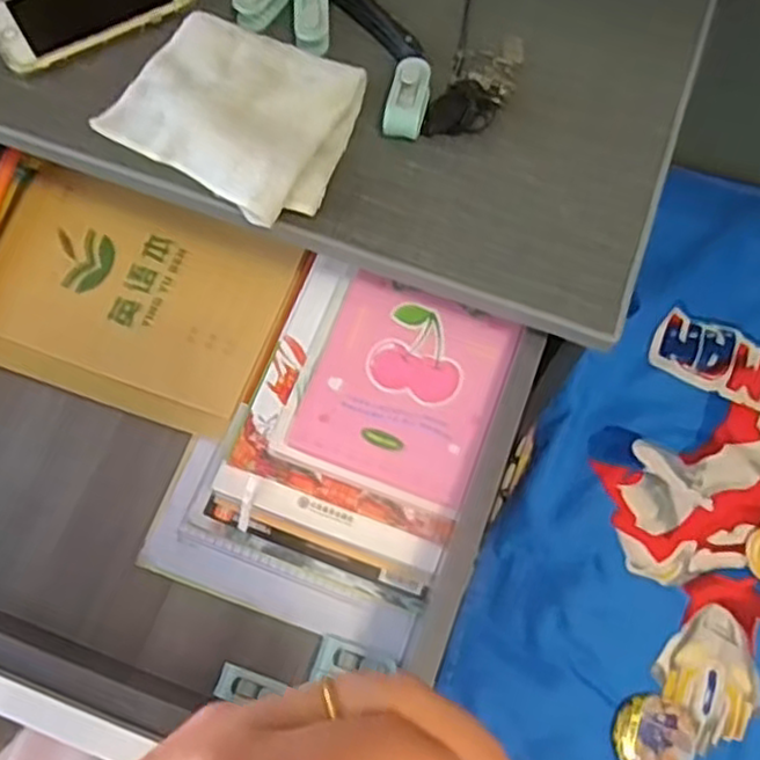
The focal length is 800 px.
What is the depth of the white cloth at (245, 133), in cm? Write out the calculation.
Edges: (93, 117), (314, 215)
Actual span ≈ 16.3 cm
Apparent span = √((314 − 93)² + (215 − 117)²) = 242 px
Depth = focal length × actual span ÷ apparent span = 800 × 16.3 ÷ 242 = 53.9 cm
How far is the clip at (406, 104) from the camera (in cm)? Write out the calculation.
Edges: (420, 57), (396, 138)
Actual span ≈ 5.7 cm
Apparent span = √((420 − 396)² + (138 − 57)²) = 84 px
Depth = focal length × actual span ÷ apparent span = 800 × 5.7 ÷ 84 = 54.3 cm
